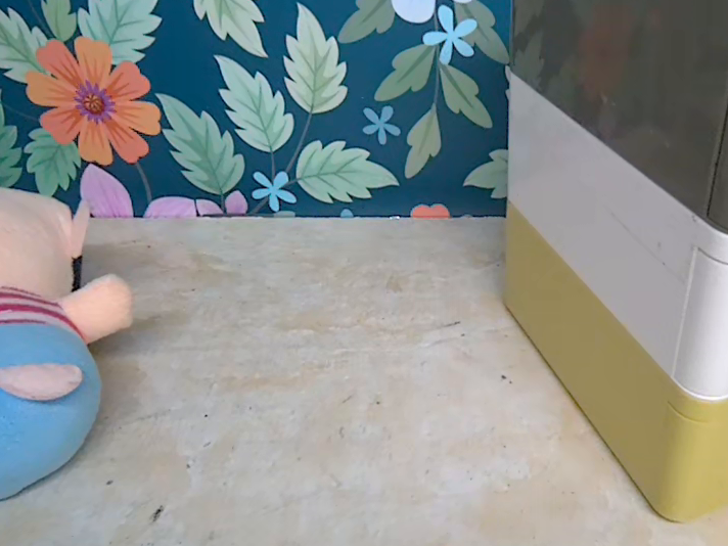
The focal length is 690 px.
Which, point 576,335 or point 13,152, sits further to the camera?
point 13,152

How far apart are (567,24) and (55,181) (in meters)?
0.461

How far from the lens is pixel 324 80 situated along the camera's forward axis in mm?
561

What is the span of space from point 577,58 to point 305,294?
24.8 centimetres

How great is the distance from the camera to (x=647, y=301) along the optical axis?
27.4cm

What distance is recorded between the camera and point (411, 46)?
0.538 m

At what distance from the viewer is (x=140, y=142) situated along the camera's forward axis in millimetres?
609

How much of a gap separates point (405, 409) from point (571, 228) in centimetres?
13.0

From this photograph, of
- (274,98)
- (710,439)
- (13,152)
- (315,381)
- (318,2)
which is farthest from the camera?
(13,152)

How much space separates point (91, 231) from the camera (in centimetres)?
58.6

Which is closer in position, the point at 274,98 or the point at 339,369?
the point at 339,369

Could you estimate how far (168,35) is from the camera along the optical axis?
56.5 cm

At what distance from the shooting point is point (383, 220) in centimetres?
56.5

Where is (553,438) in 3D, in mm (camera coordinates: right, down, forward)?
(100, 82, 349)

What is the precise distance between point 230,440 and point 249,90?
0.285 metres

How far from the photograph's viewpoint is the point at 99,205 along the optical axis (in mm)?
639

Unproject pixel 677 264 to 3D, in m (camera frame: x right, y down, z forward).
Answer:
(0.122, -0.004, 0.249)

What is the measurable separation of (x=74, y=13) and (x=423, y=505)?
1.390 ft

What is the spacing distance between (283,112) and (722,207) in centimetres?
41.2

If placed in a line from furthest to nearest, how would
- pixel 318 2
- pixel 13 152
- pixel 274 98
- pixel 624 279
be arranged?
pixel 13 152
pixel 274 98
pixel 318 2
pixel 624 279

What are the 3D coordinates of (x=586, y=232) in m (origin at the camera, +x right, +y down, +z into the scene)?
(0.107, -0.019, 0.319)

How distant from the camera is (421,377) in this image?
0.402 m

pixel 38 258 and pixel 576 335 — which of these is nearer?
pixel 576 335
